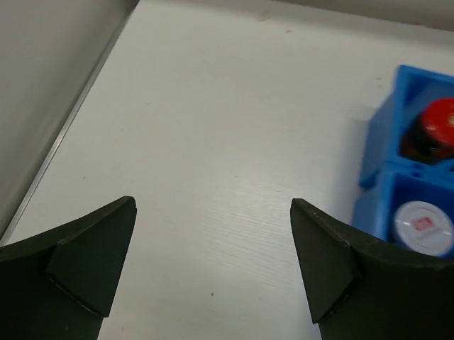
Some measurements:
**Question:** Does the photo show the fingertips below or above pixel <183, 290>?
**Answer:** above

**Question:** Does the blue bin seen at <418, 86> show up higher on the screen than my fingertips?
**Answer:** yes

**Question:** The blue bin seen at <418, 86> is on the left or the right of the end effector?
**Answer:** right

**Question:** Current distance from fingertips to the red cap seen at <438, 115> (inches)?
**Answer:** 11.9

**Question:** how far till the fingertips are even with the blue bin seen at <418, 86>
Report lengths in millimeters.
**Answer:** 255

